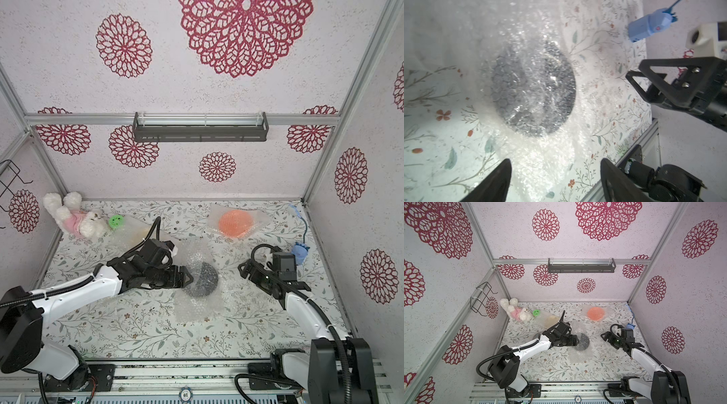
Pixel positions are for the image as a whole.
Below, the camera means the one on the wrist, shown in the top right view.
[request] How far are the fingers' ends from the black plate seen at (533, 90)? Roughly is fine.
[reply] 5in
